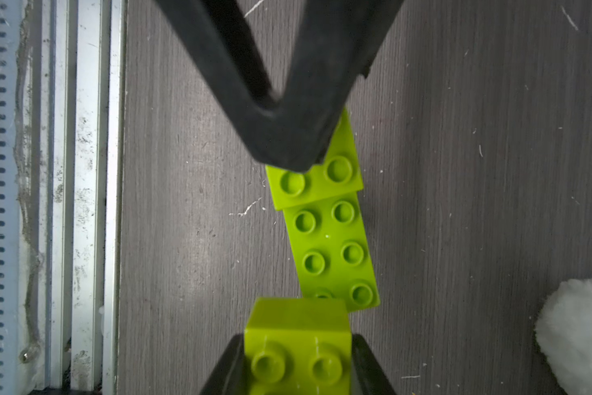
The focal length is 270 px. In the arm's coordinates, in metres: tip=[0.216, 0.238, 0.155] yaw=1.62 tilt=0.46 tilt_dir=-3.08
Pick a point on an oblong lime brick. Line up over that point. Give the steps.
Oblong lime brick: at (332, 250)
Spot straight below the gripper: (304, 347)
Gap right in the image ≈ 0.011 m
Gap up in the image ≈ 0.028 m
Image right, in the arm's axes = (cos(yaw), sin(yaw)) = (cos(1.62), sin(1.62)) = (-0.049, 0.999)
Image up, in the arm's axes = (-sin(yaw), cos(yaw)) = (-0.999, -0.049)
Move = gap right × image right + gap up × image up = 0.011 × (-0.049, 0.999) + 0.028 × (-0.999, -0.049) = (-0.029, 0.010) m
Target = tip + move = (0.216, 0.238) + (-0.029, 0.010) = (0.187, 0.248) m
Length of the move = √((-0.029)² + 0.010²) = 0.031 m
Lined up before moving (within 0.02 m)? 0.031 ≥ 0.02, so no
